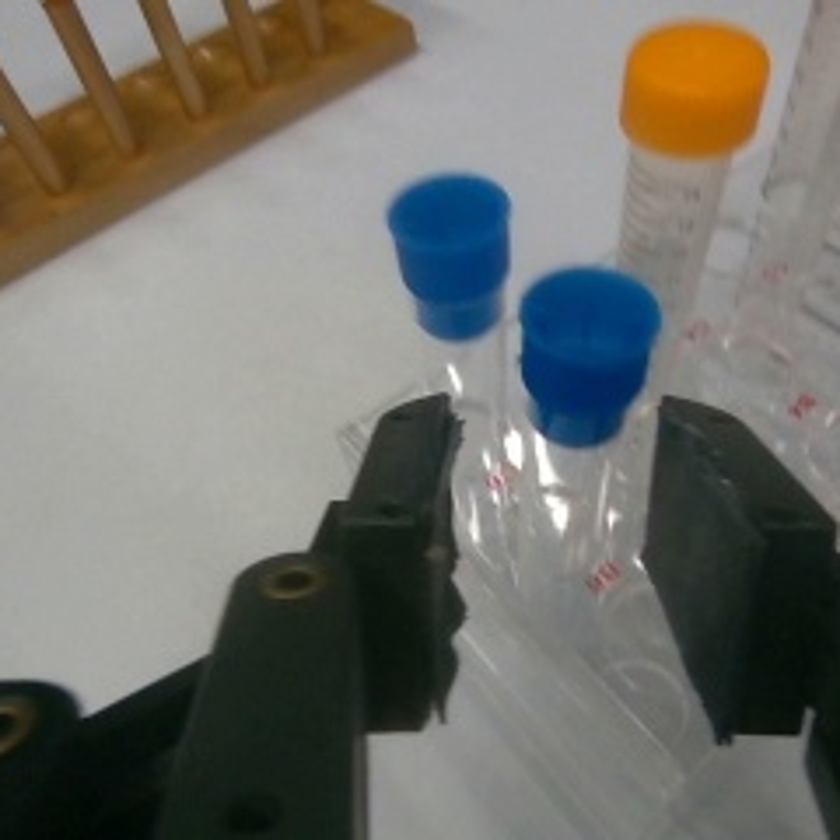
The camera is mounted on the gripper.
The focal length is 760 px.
Counting pixel rows from the top of the image, which of the blue screw cap at 589,309 or the orange cap at 698,61 has the higher row index?
=> The blue screw cap.
Is the horizontal gap from the blue screw cap at 589,309 to the right edge bigger than half the image width?
=> No.
If the robot collected items in top-down order as shown in the photo, which of the blue screw cap at 589,309 or the orange cap at 698,61 would be collected later?
=> The blue screw cap.
